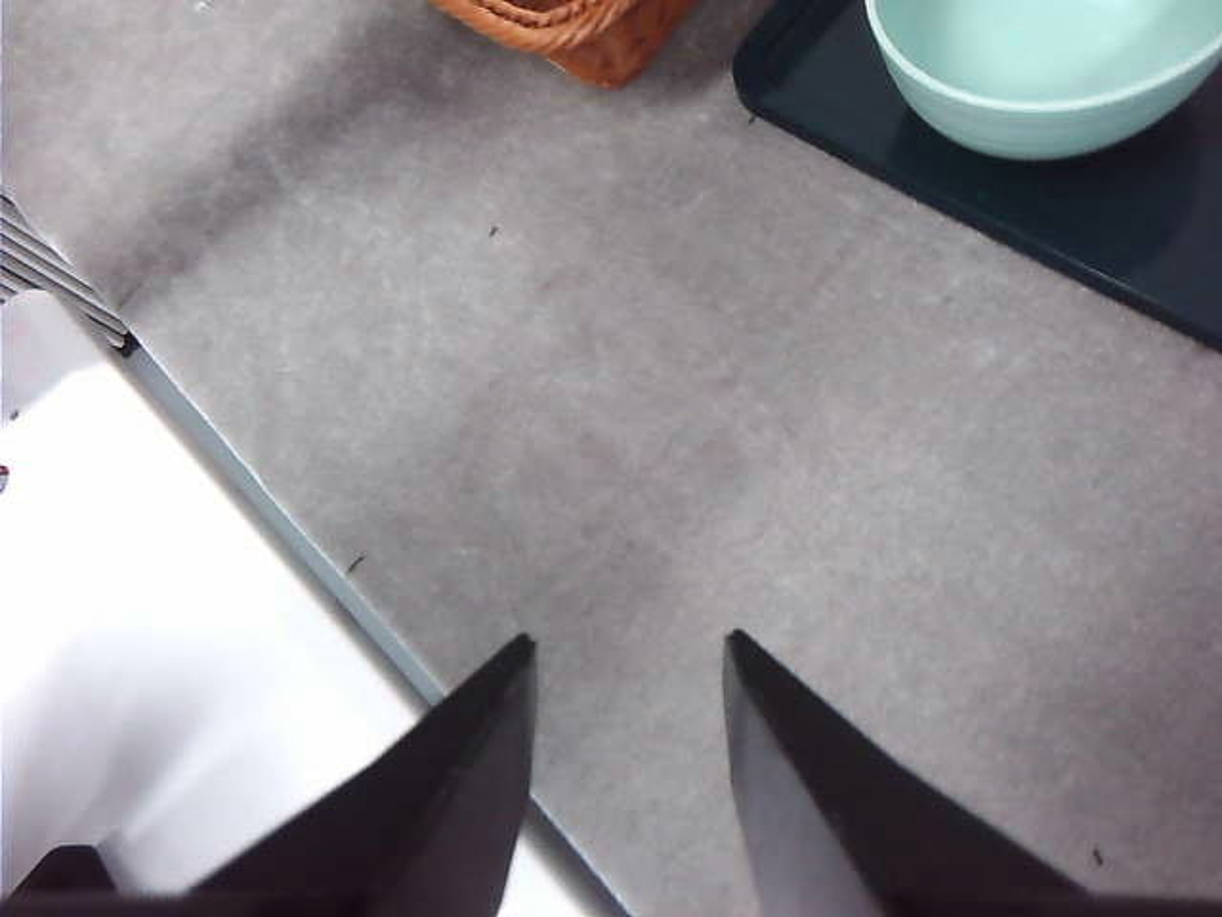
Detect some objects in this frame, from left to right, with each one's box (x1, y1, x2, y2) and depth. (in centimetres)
- black tray: [733, 0, 1222, 350], 29.2 cm
- mint green bowl: [865, 0, 1222, 160], 32.6 cm

